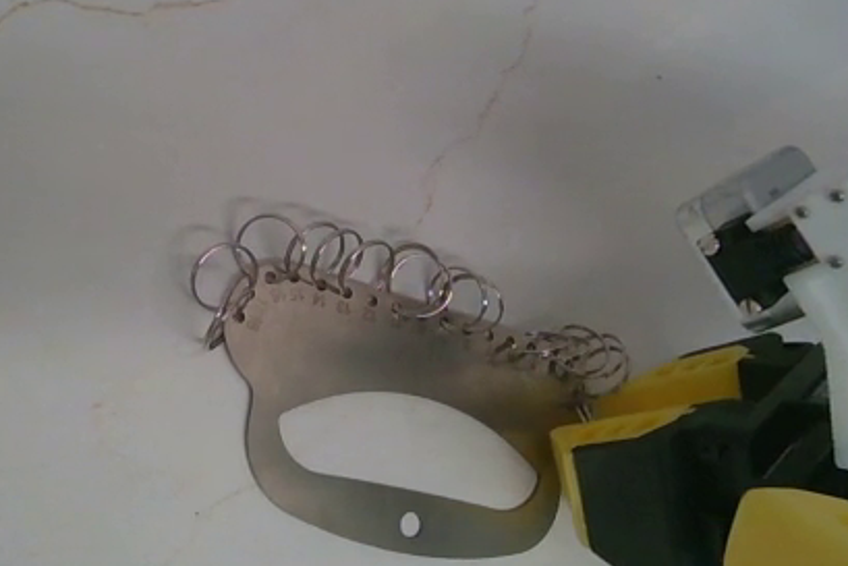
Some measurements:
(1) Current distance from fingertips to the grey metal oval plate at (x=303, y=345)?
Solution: Roughly 17.3 centimeters.
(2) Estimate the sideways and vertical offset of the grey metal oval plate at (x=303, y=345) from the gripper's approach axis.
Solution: Left: 0.4 centimeters, then down: 7.8 centimeters.
